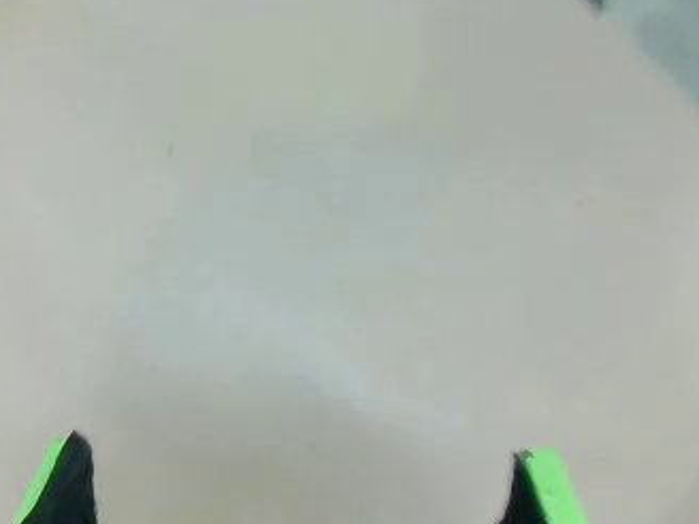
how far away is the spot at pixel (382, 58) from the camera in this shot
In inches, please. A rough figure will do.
around 13 in
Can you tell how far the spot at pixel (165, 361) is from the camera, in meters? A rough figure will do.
around 0.30 m
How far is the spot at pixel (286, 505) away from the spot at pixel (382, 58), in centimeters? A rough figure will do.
around 20 cm
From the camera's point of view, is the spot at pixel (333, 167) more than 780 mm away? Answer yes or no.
no
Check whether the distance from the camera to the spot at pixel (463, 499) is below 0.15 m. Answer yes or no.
no
